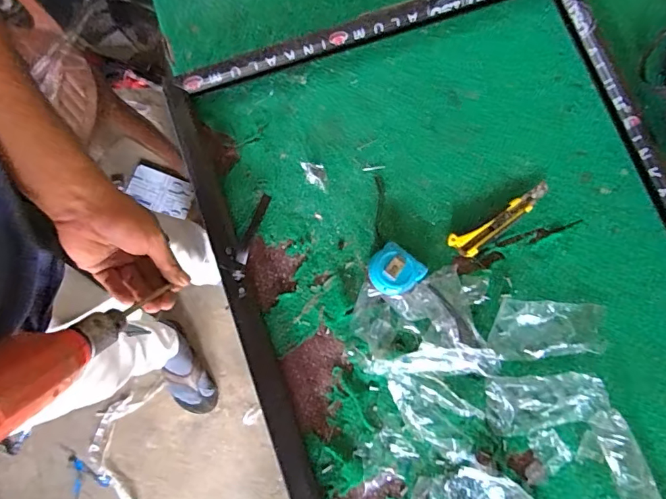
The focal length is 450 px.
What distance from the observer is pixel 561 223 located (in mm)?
679

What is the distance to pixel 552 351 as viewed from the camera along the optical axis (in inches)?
24.63

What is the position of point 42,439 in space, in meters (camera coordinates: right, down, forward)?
(-0.784, 0.513, 1.205)

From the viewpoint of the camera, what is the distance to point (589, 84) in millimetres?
714

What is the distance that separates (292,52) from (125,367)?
66.4 cm

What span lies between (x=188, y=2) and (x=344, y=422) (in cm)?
70.0

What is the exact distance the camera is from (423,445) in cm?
61.0

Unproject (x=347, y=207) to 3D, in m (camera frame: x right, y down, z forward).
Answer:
(0.022, -0.063, 0.675)

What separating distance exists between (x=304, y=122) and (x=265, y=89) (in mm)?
83

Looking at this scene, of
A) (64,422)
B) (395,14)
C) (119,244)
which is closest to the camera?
(119,244)

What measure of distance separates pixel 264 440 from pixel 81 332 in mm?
967

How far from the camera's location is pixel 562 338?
623 millimetres

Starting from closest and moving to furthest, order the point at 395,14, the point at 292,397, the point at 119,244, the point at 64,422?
1. the point at 119,244
2. the point at 292,397
3. the point at 395,14
4. the point at 64,422

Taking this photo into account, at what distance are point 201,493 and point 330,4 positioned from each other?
1.212 meters

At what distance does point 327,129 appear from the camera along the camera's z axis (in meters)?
0.693

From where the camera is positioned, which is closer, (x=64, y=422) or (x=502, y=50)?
(x=502, y=50)

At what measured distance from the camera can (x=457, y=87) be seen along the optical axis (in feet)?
2.368

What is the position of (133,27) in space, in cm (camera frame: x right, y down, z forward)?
(-63.5, -70.7, 143.1)

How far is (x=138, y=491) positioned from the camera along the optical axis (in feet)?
3.970

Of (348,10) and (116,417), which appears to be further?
(116,417)

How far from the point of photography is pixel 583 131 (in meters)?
0.714

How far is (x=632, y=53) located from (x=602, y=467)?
635 millimetres

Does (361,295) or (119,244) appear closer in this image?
(119,244)
